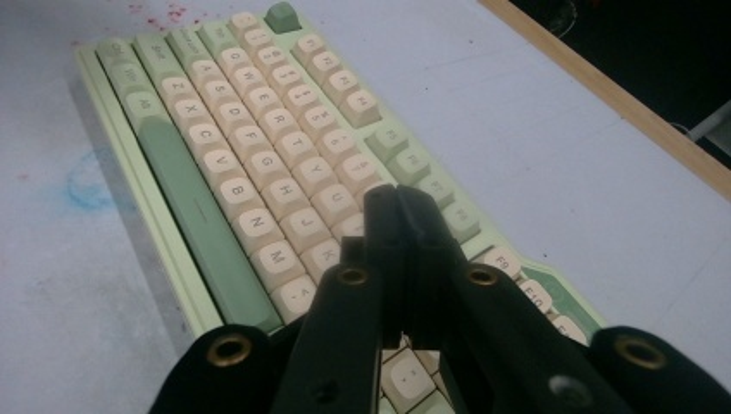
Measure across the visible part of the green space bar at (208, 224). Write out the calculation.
True size ~ 1.7 cm
Edge pixels: (185, 237), (223, 217)
Size in pixels = sqrt((223 - 185)**2 + (237 - 217)**2) = 43 px
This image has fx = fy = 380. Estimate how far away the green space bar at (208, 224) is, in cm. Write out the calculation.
Distance = focal length * true size / size in pixels = 380 * 1.7 / 43 = 15.0 cm
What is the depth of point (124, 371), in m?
0.144
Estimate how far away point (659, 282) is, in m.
0.237
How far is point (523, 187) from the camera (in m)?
0.258
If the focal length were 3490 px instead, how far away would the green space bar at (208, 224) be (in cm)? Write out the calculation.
Distance = focal length * true size / size in pixels = 3490 * 1.7 / 43 = 138.0 cm
